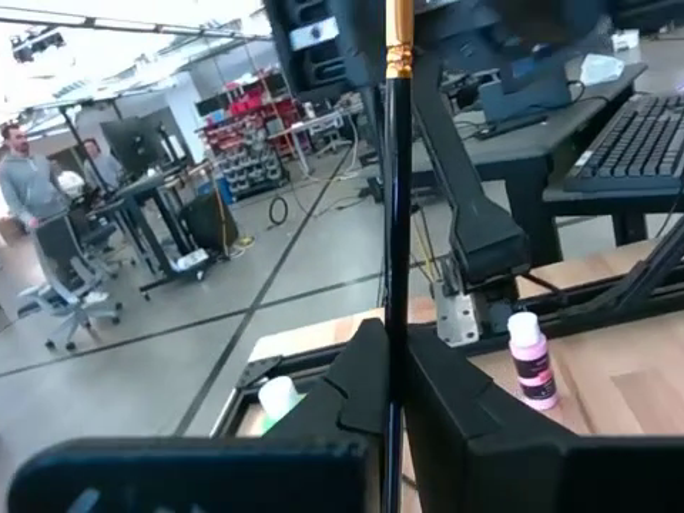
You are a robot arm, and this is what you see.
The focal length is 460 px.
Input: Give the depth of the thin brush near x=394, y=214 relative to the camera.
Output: 0.1 m.
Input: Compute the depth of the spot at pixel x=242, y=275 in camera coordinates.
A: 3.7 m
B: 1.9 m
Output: A
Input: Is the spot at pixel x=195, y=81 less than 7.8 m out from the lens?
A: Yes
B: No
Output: A
